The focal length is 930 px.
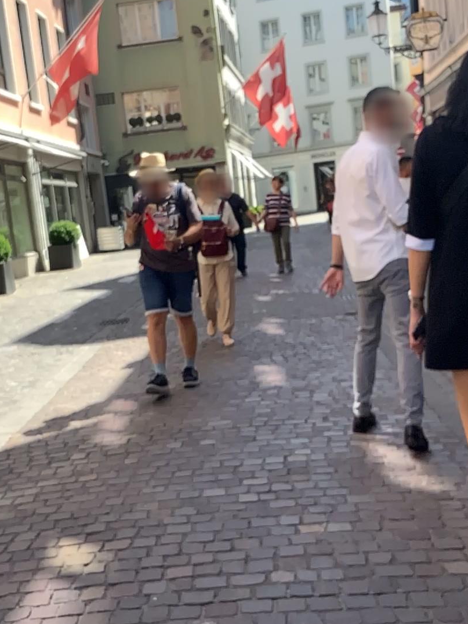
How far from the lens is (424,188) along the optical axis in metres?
2.96

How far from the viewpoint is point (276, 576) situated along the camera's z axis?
3.16 metres

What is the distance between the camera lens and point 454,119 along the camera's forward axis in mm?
2887

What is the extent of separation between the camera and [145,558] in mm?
3416

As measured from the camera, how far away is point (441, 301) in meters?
2.94

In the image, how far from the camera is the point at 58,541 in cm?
370

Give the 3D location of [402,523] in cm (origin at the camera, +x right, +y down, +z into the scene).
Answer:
(65, 81, 359)

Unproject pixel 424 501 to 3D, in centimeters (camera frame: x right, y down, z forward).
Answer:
(78, 78, 384)

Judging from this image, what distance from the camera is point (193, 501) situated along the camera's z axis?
406 cm

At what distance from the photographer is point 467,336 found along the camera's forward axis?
9.59 ft

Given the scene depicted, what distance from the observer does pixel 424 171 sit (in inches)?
116
